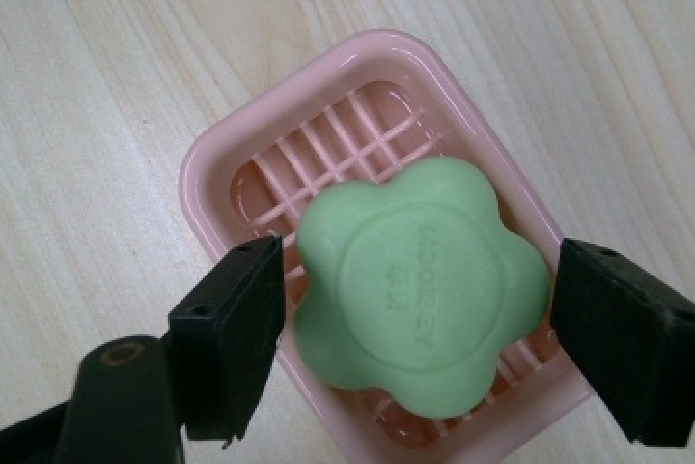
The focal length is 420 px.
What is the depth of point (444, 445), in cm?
12.1
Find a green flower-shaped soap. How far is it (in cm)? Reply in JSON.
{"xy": [427, 294], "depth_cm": 9.6}
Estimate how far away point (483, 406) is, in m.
0.127
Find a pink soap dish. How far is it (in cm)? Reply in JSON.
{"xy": [371, 111], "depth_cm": 13.1}
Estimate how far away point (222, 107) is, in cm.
15.0
